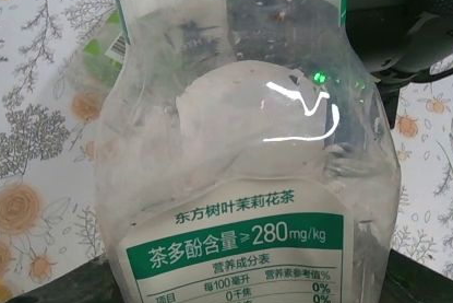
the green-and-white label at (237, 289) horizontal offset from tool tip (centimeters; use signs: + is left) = 0.4
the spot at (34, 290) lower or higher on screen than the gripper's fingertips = lower
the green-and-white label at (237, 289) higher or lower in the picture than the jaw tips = lower
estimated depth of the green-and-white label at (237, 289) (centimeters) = 7.9
